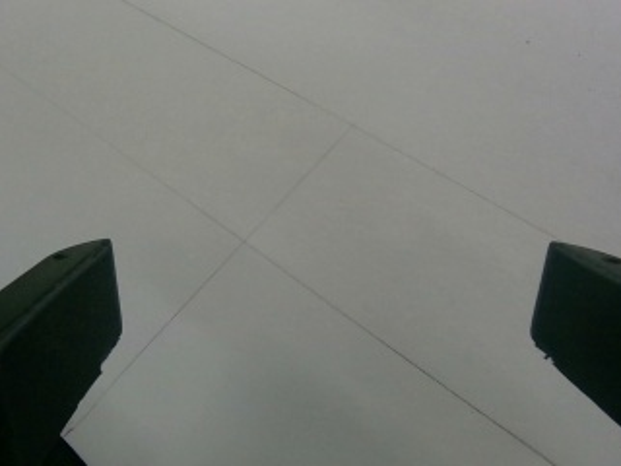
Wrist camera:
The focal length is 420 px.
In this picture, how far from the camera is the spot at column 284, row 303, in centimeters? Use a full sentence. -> Relative to the camera, the spot at column 284, row 303 sits at a depth of 19.0 cm.
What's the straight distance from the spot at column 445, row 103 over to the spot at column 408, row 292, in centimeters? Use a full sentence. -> From the spot at column 445, row 103 to the spot at column 408, row 292 it is 12.1 cm.
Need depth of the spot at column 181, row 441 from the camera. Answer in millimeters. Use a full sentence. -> In camera coordinates, the spot at column 181, row 441 has a depth of 162 mm.
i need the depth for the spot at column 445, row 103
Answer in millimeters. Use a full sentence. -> The spot at column 445, row 103 has a depth from the camera of 250 mm.
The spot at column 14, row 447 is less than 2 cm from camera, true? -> No
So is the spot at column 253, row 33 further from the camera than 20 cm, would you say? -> Yes
